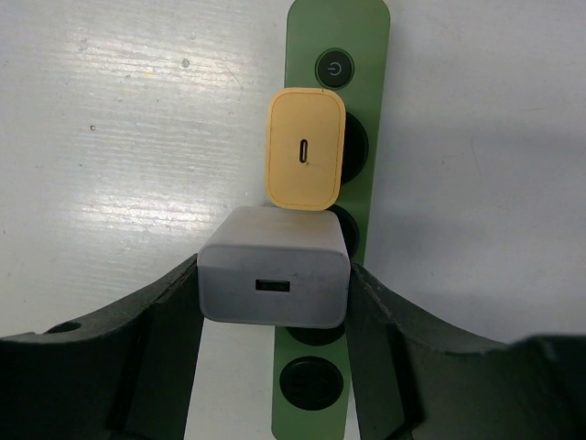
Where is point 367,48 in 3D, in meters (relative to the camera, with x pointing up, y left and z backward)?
(0.077, -0.034, -0.158)

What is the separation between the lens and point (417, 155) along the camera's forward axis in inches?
7.86

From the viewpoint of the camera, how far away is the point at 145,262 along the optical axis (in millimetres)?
219

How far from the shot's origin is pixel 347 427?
254 millimetres

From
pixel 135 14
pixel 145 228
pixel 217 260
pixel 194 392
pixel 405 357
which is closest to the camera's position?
pixel 405 357

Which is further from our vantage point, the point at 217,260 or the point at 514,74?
the point at 514,74

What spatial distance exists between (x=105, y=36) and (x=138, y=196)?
0.09 m

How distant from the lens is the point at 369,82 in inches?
6.34

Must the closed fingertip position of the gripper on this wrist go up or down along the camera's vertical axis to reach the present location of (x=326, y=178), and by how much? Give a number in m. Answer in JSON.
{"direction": "up", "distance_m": 0.033}

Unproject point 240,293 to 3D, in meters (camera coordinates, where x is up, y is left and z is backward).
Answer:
(-0.025, 0.018, -0.127)

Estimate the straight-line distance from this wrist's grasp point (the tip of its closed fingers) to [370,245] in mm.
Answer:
84

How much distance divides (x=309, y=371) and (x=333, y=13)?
182 mm

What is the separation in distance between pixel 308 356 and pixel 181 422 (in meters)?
0.10

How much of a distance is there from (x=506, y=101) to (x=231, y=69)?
149mm

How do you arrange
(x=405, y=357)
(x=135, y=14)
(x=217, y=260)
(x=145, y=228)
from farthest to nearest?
1. (x=145, y=228)
2. (x=135, y=14)
3. (x=217, y=260)
4. (x=405, y=357)

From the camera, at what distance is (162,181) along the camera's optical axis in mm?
205

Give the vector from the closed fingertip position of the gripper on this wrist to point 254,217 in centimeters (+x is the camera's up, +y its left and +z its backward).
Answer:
(2.0, 1.0, -0.6)

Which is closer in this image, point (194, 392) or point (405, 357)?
point (405, 357)

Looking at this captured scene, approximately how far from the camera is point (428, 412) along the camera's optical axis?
61 millimetres

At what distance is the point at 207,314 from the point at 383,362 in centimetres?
7.0

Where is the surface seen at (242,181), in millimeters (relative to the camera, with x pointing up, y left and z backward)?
(23, 28, -205)

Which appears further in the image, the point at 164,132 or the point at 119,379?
the point at 164,132

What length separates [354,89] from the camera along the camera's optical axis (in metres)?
0.16

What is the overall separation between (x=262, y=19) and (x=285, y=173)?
3.95 inches

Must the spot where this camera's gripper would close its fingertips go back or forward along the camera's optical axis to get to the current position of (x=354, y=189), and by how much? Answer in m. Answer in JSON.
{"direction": "forward", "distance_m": 0.024}

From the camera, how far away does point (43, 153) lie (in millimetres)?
201

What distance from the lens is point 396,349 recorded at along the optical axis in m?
0.07
